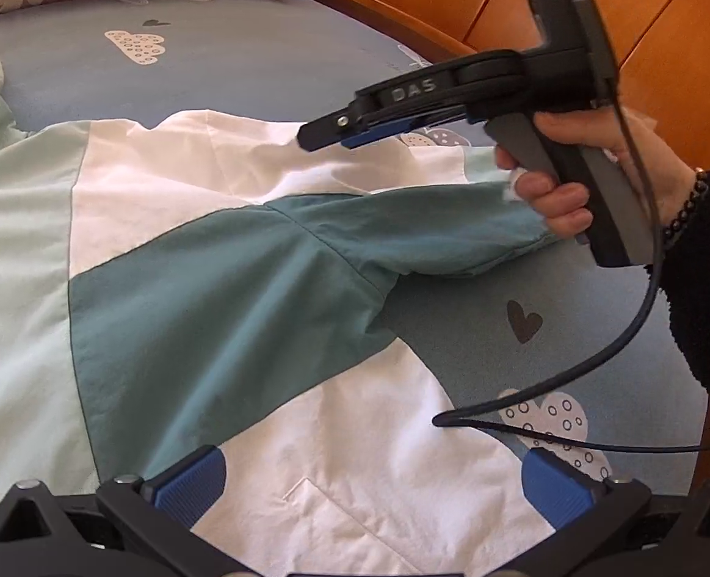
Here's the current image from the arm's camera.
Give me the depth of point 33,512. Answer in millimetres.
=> 70 millimetres
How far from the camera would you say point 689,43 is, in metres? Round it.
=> 0.50 metres
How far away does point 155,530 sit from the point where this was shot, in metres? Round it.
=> 0.07 metres
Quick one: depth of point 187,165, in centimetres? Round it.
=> 30 centimetres
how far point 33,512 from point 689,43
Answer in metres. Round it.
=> 0.87 metres
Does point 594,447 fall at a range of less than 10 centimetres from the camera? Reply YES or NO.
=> NO
